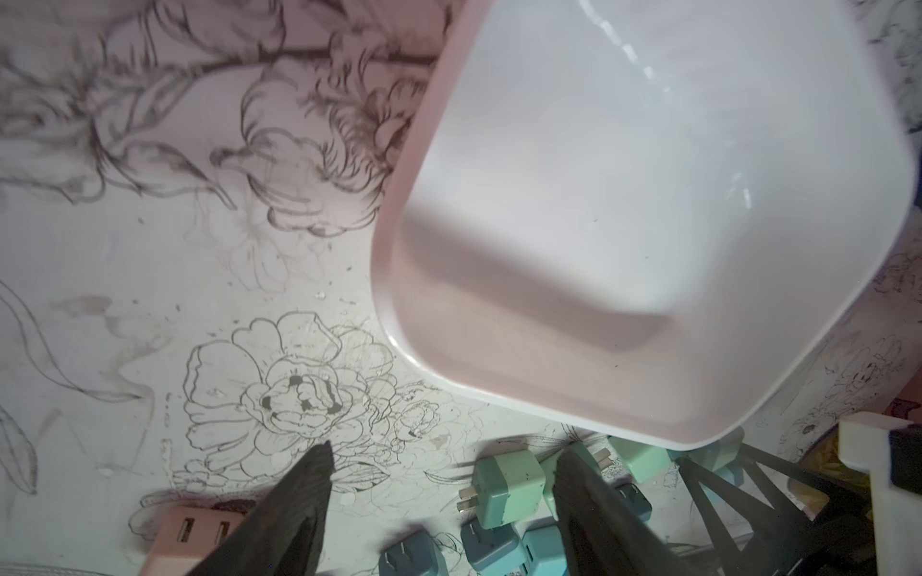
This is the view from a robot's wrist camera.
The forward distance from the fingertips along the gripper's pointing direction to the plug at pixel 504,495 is 7.3 cm.
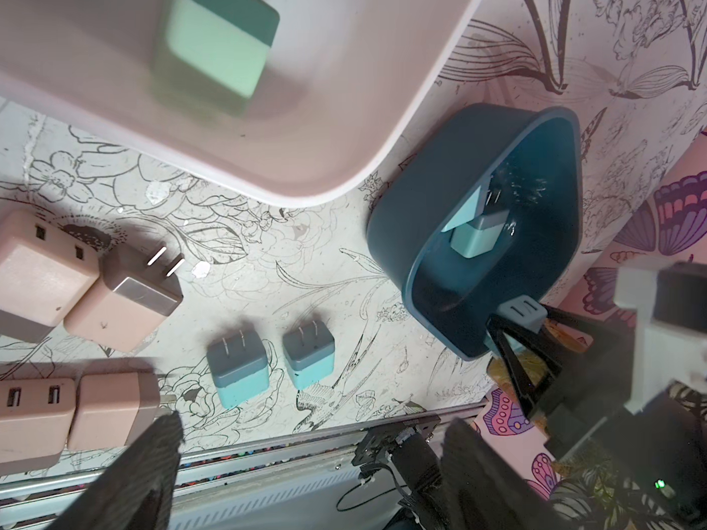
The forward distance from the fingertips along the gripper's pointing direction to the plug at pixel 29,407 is 6.6 cm.
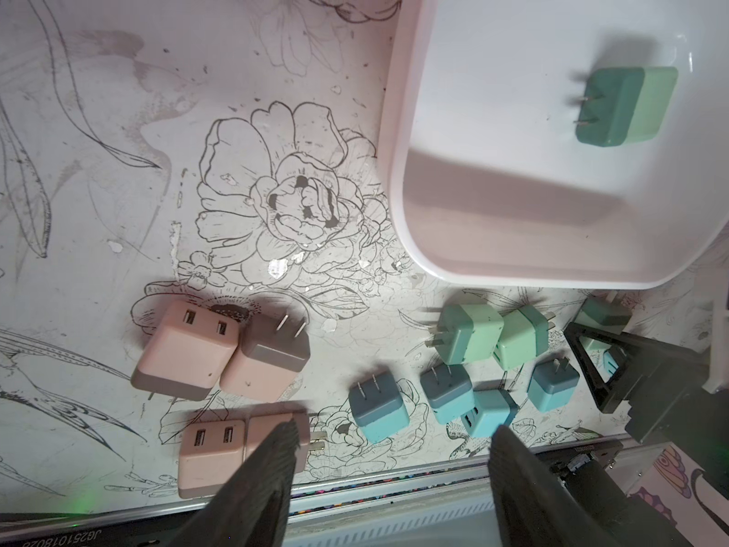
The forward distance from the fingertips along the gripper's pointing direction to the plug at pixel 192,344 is 7.2 cm.
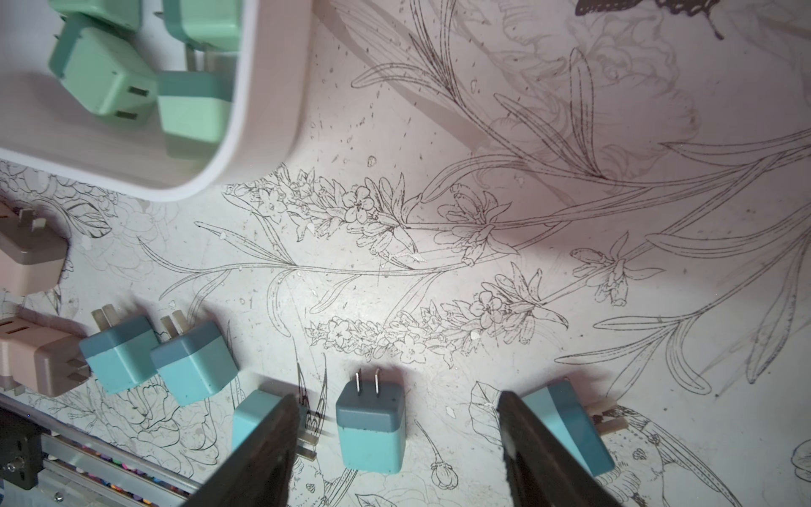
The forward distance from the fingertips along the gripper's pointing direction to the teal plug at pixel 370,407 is 5.6 cm.
